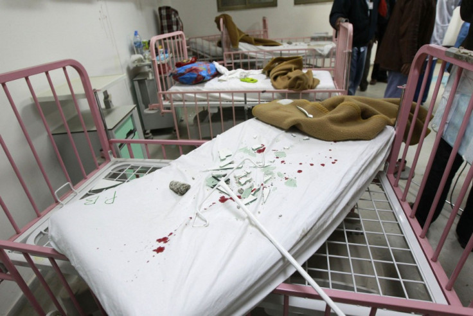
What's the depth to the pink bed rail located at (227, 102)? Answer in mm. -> Around 2076 millimeters.
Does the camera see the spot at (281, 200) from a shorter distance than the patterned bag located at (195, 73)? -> Yes
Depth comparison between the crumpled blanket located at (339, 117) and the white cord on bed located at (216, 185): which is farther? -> It's the crumpled blanket.
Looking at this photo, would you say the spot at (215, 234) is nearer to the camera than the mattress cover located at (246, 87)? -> Yes
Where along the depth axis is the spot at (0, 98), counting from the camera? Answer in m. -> It's roughly 1.404 meters from the lens.
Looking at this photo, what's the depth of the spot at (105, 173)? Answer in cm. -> The depth is 139.8 centimeters.
